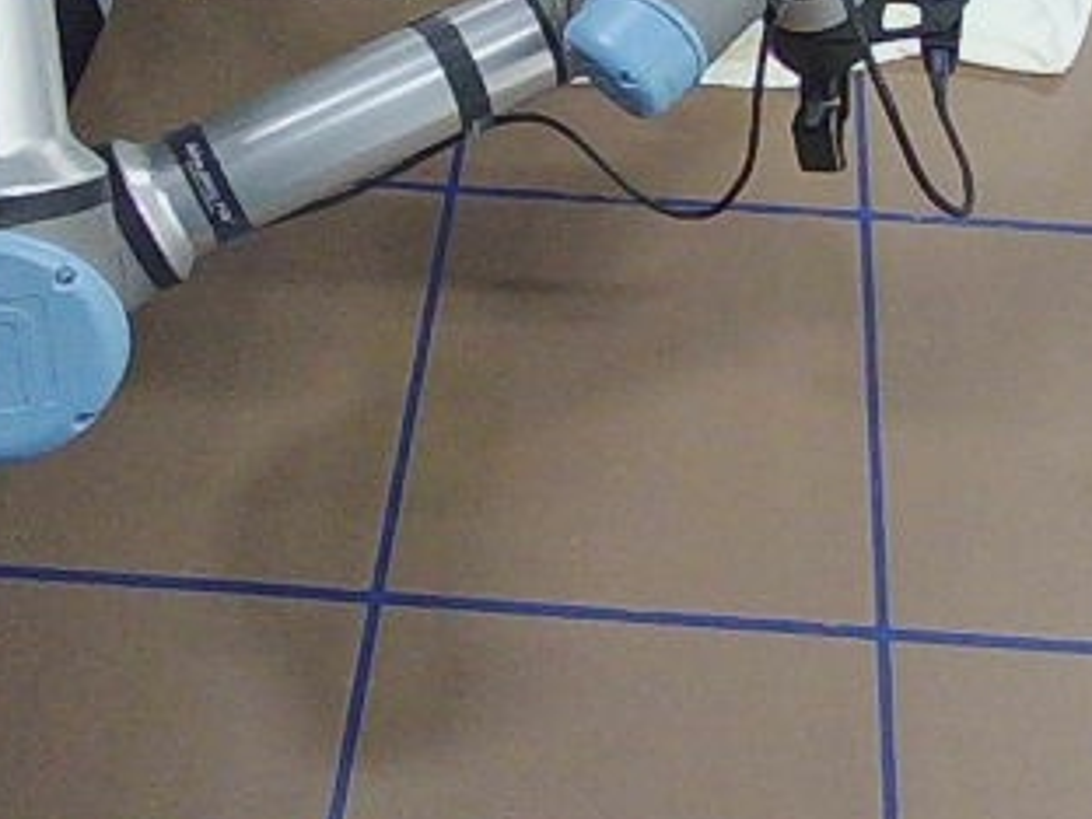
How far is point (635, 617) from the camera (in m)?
1.010
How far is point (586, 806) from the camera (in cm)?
93.4
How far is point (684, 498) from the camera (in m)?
1.065
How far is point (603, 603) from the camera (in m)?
1.016
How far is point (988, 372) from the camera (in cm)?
113.8
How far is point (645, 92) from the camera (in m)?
0.713
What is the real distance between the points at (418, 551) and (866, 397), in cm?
40.1
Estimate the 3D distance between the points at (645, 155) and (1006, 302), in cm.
36.8
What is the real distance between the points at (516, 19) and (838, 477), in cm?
49.8
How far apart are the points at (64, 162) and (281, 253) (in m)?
0.599
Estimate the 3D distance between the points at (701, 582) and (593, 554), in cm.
8.9
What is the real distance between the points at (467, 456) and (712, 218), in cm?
32.7
